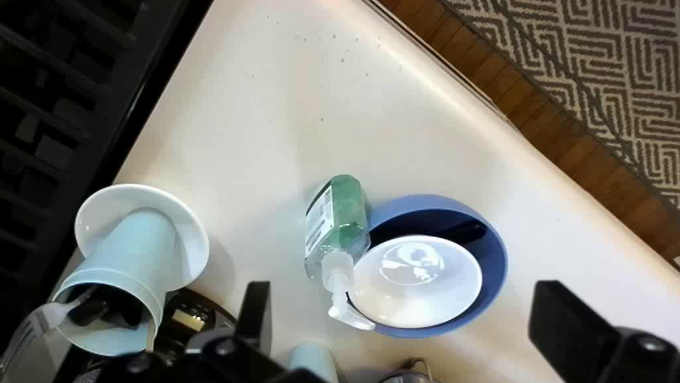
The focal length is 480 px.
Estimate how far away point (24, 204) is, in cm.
49.6
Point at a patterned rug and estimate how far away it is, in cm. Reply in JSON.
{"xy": [626, 58], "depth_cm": 133.0}
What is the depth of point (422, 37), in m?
1.305
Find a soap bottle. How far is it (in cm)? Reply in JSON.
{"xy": [336, 215], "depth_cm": 43.0}
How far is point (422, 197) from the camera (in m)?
0.461
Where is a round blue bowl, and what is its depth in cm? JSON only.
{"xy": [417, 213], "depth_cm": 45.4}
